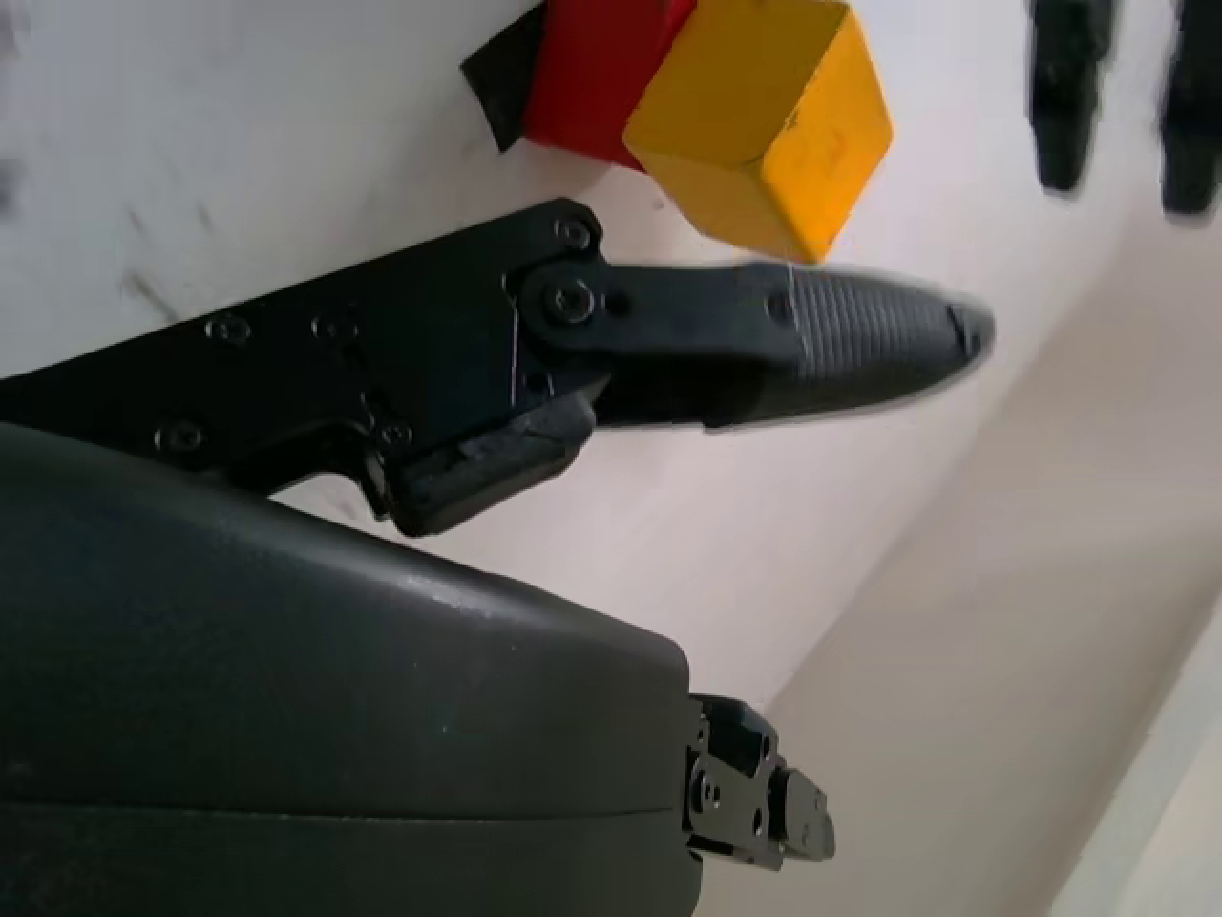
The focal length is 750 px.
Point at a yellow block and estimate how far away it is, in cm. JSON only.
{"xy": [760, 125], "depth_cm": 16.8}
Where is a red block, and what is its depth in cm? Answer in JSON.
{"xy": [604, 48], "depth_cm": 20.1}
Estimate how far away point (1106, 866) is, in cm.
40.9
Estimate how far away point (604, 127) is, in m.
0.205
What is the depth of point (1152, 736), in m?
0.428
